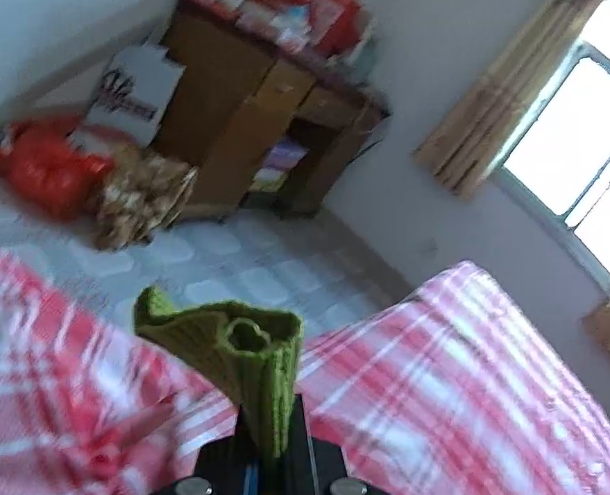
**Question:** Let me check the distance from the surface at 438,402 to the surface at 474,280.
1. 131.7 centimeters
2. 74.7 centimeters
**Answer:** 2. 74.7 centimeters

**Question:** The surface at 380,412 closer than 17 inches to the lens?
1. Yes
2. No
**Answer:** 1. Yes

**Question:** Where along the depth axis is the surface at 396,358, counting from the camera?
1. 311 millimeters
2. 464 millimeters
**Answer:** 2. 464 millimeters

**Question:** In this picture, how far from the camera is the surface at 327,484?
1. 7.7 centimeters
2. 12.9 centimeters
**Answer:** 1. 7.7 centimeters

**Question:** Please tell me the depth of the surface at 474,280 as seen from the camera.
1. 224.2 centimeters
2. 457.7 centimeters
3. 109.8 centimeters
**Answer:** 3. 109.8 centimeters

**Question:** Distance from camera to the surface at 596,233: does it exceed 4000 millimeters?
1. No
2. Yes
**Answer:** 1. No

